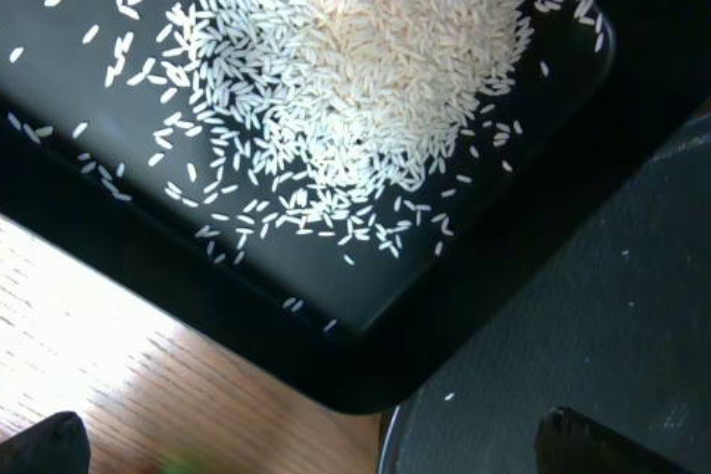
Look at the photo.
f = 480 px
Question: what move, relative to the hand itself, reaches the black tray @ (599, 112)
Report lengths in centimeters. Format: JSON Use signs: + is right and down and forward.
Answer: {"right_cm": 11.2, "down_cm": -4.4, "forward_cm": 12.3}

